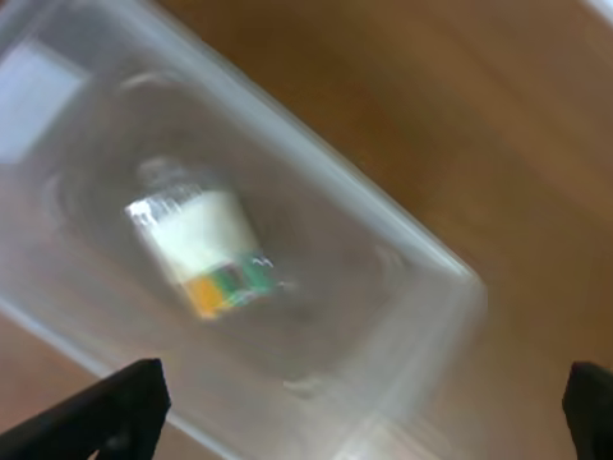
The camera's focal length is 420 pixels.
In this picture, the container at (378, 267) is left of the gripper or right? Should be right.
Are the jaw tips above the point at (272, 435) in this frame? Yes.
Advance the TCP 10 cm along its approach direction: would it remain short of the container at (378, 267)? Yes
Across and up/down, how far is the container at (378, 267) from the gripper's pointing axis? You'd move 1.3 cm right and 11.3 cm down.
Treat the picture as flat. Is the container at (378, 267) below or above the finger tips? In the picture, the container at (378, 267) is above the finger tips.
